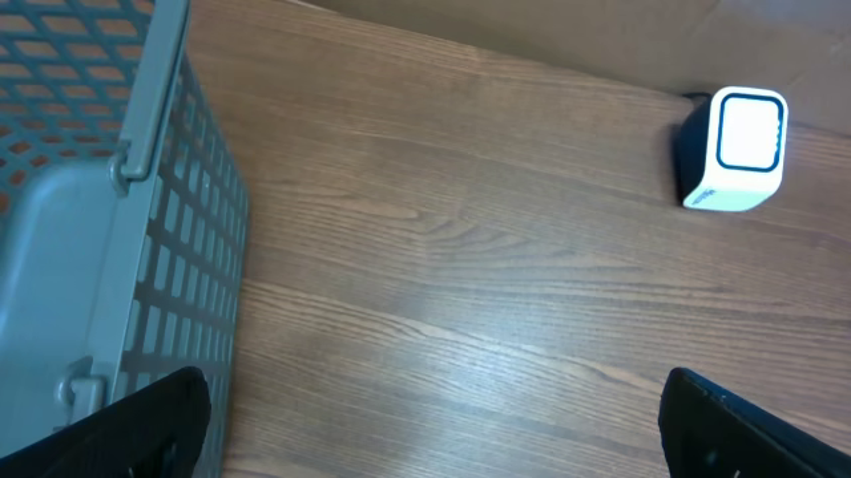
1. Check whether the grey basket at column 125, row 198 sits less than 10 cm away from the jaw tips. Answer yes or no.
No
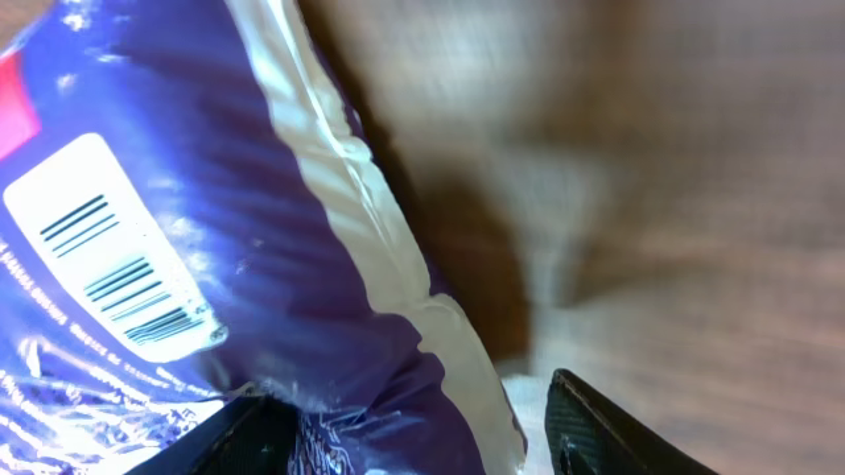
2. Check whether the package at column 215, row 272 sits less than 3 cm away from the jaw tips. Answer yes or no.
No
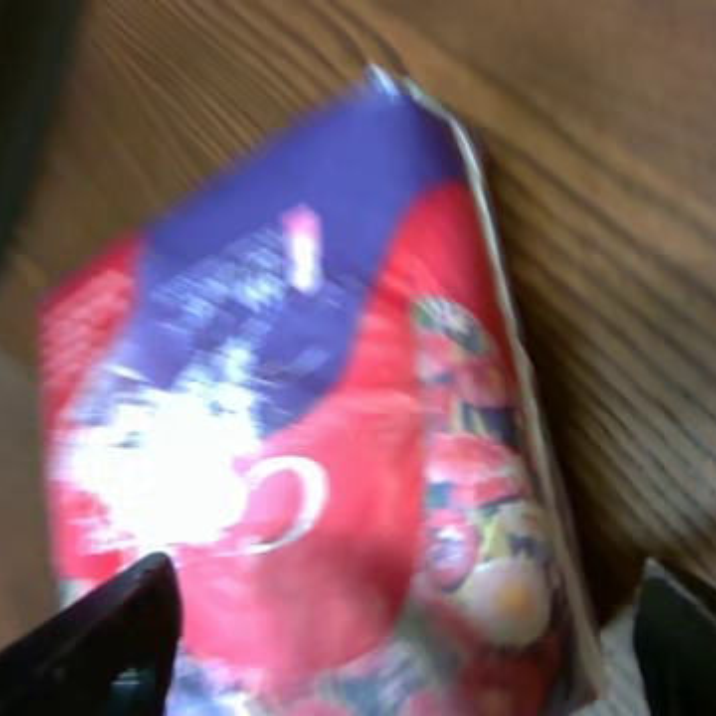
3. Check whether the package at column 297, row 444 sits less than 1.3 cm away from the jaw tips. Answer yes or no.
No
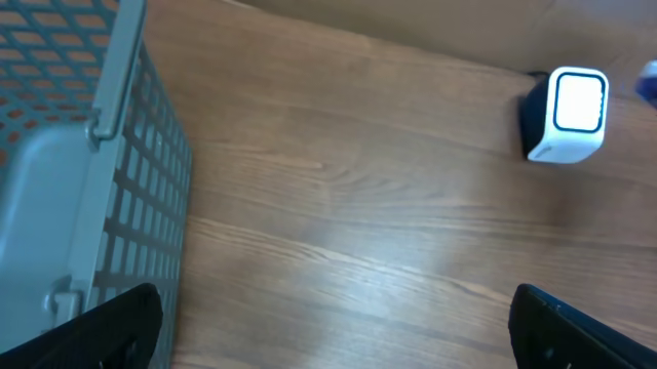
4. Check whether the grey basket at column 97, row 153 sits less than 32 cm away from the jaw tips. Answer yes or no.
Yes
